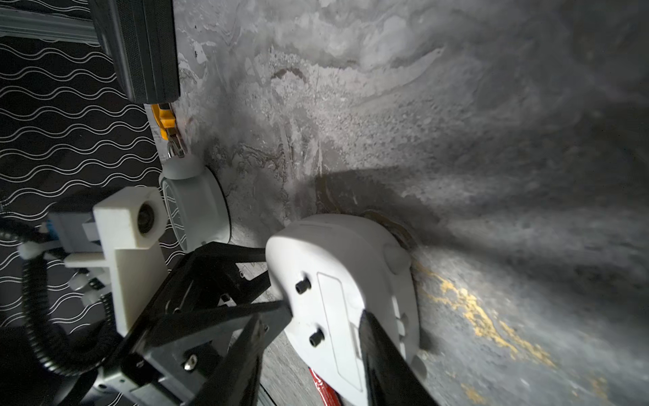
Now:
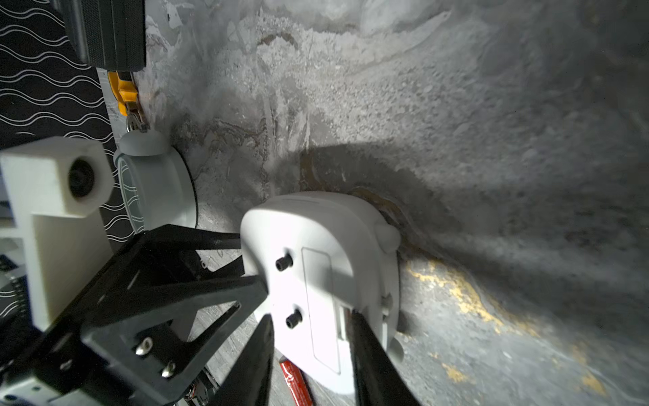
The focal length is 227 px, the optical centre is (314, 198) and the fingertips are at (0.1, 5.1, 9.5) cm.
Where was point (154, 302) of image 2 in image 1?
[198, 326]
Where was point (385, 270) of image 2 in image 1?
[397, 292]
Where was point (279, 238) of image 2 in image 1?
[297, 263]
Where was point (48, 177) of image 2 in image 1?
[125, 222]
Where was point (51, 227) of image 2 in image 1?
[127, 257]
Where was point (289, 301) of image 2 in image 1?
[312, 320]
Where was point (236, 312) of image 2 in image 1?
[265, 333]
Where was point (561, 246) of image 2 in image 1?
[571, 279]
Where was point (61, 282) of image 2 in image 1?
[135, 297]
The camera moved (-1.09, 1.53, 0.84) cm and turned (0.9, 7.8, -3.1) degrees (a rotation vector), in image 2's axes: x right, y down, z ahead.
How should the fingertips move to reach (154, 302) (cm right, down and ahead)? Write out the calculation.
Match in image 1: (198, 326)
Lens distortion: small, but non-square pixels can throw off triangulation
Depth by eye ≈ 11.4 cm
Right of the camera ≈ -8.0 cm
Down from the camera ≈ 4.9 cm
From the fingertips = (right, down, depth) − fingertips = (-8.0, 4.9, 11.4) − (0.1, 5.1, 9.5) = (-8.1, -0.2, 1.9) cm
Between the fingers? no
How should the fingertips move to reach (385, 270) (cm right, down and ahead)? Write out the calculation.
Match in image 1: (397, 292)
Lens distortion: small
Without the rotation = (397, 292) rotated by (-0.9, -7.8, 3.1) degrees = (359, 296)
Disparity in x = 359 − 385 = -26 px
Pixels from centre = 359 − 314 = 45 px
Depth = (focal length × move right − pixels from centre × move ahead) ÷ disparity = (227 × (-1.09) − 45 × 0.84) ÷ (-26) = (-247.43 − 37.8) ÷ (-26) = -285.23 ÷ (-26) = 11.0 cm
Right of the camera ≈ 3.4 cm
Down from the camera ≈ 3.3 cm
From the fingertips = (right, down, depth) − fingertips = (3.4, 3.3, 11.0) − (0.1, 5.1, 9.5) = (3.3, -1.8, 1.5) cm
Between the fingers? no
